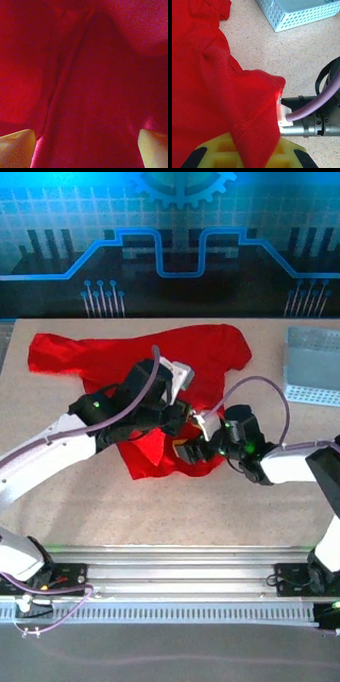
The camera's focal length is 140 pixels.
Any idea how far pixel (215,116) is from pixel (299,80)?
A) 36.5 centimetres
B) 24.9 centimetres
-> B) 24.9 centimetres
how far away is pixel (299,80) from the camera in this shot
A) 10.3 centimetres
B) 38.2 centimetres
C) 5.4 centimetres
D) 19.8 centimetres
-> B) 38.2 centimetres
From the camera, how far is the t-shirt near (178,87)?
A) 25.0 centimetres
B) 13.0 centimetres
-> A) 25.0 centimetres
How far away from the viewer does pixel (325,97) sit?
A) 5.7 centimetres
B) 10.2 centimetres
-> B) 10.2 centimetres
How far from the camera would you say pixel (172,54) is?
A) 27.4 centimetres
B) 7.1 centimetres
C) 3.6 centimetres
D) 13.9 centimetres
-> A) 27.4 centimetres
Which has the larger distance to the camera, pixel (269,51) or pixel (325,119)?
A) pixel (325,119)
B) pixel (269,51)
-> B) pixel (269,51)
Where along the depth axis is pixel (330,92), counting from the camera?
A) 2.5 centimetres
B) 5.0 centimetres
C) 9.9 centimetres
D) 1.2 centimetres
-> C) 9.9 centimetres
